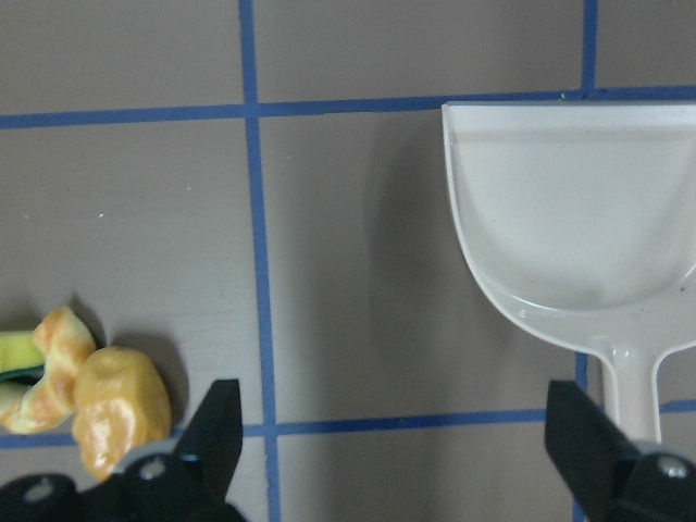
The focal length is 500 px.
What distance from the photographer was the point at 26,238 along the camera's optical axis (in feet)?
1.189

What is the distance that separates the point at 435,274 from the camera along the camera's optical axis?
0.369 m

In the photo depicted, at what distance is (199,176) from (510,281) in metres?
0.238

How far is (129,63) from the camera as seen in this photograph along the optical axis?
35.2 cm

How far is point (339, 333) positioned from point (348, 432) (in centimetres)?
7.6

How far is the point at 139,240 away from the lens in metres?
0.364

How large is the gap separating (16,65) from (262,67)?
17.2 cm

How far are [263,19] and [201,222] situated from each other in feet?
0.490

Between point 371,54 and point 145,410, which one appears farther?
point 371,54

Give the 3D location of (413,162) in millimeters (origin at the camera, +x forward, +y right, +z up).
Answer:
(364, 44, 70)

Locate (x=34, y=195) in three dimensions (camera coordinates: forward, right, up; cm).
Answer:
(36.0, -22.9, 4.6)

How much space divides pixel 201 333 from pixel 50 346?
0.327 feet

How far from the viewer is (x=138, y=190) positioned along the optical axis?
361 millimetres

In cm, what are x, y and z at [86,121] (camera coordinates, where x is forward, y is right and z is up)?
(35.4, -18.8, 9.8)

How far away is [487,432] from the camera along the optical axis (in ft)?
1.247

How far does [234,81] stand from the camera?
0.355m

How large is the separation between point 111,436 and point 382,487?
19.6 cm

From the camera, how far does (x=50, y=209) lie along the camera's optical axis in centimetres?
36.1

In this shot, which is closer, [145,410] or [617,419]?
[145,410]

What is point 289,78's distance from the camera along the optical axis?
35.7 centimetres
